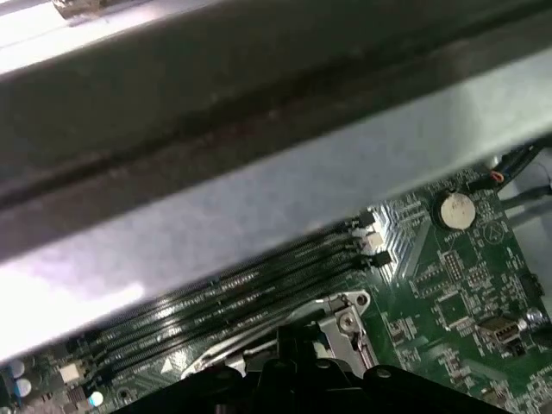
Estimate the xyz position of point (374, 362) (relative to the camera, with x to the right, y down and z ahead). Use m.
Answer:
(0.051, 0.076, 0.171)

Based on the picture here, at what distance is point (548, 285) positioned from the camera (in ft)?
0.67

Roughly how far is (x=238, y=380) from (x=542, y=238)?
0.671ft

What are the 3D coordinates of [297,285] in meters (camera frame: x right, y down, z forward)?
(0.012, 0.038, 0.173)

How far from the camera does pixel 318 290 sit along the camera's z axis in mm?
174

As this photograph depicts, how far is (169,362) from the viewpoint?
0.543ft

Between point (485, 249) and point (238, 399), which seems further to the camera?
point (485, 249)

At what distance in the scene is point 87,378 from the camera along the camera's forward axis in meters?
0.15

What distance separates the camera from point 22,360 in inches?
6.02

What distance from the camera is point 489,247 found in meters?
0.19

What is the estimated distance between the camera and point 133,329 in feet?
0.54

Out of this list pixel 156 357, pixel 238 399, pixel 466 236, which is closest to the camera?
pixel 238 399

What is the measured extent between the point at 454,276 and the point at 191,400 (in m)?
0.15

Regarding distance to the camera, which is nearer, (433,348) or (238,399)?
(238,399)

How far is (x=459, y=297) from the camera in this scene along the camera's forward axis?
0.602 ft

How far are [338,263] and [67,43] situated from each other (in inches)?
7.65
